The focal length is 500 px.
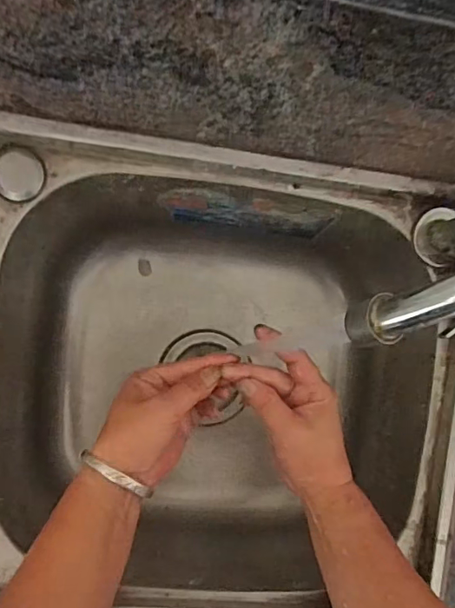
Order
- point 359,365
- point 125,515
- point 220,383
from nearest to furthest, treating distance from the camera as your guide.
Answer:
1. point 125,515
2. point 220,383
3. point 359,365

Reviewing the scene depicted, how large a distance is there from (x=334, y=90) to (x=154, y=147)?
0.477 ft

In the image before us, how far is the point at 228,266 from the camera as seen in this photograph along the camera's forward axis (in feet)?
1.913

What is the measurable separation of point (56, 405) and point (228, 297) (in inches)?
8.85

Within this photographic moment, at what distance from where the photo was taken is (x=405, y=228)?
0.434 meters

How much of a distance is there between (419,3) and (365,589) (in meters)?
0.440

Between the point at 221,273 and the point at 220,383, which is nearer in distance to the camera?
the point at 220,383

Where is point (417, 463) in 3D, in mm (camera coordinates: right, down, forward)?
(170, 145, 426)

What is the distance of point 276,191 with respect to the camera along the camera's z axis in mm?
431

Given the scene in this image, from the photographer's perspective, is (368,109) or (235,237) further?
(235,237)

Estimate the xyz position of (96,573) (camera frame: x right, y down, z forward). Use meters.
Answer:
(-0.092, 0.189, 0.317)

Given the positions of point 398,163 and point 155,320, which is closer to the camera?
point 398,163

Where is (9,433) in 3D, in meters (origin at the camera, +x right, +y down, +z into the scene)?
(-0.219, 0.133, 0.482)

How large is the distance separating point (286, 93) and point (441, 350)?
0.242 metres

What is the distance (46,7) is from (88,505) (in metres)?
0.354

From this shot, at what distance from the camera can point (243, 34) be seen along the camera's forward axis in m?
0.416

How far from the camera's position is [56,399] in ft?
1.698

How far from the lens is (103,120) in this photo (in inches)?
15.71

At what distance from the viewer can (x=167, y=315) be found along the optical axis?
1.885 feet

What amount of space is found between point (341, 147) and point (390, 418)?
25.1 centimetres

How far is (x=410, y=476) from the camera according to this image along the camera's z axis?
43.1 centimetres

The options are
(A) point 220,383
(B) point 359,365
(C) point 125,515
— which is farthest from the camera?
(B) point 359,365

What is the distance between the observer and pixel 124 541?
0.344m
